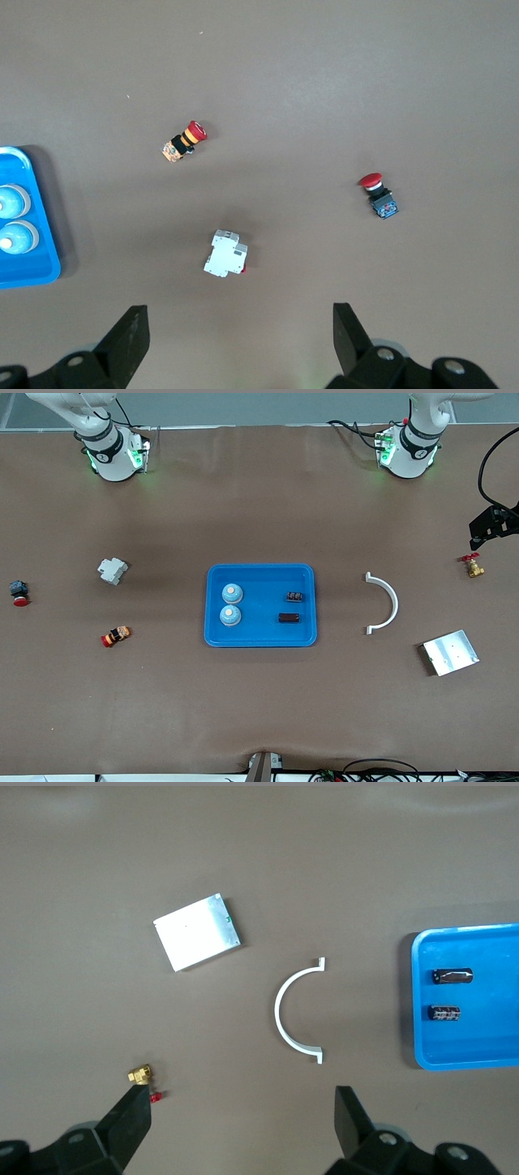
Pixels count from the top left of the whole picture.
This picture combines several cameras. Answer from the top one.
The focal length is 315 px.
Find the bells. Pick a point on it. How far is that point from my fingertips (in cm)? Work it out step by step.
Where the fingertips would meet: pixel (240, 310), depth: about 16.4 cm
Bells: pixel (11, 201), depth: about 55.8 cm
Forward = object depth - fingertip depth = 55.8 - 16.4 = 39.4 cm
Right of the fingertips: about -43.9 cm
Down from the fingertips: about -5.0 cm
Straight-line distance = sqrt(forward^2 + right^2 + down^2) = sqrt(39.4^2 + (-43.9)^2 + (-5.0)^2) = 59.2 cm
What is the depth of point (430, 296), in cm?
61.5
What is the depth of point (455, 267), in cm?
60.0
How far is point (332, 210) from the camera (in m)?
0.58
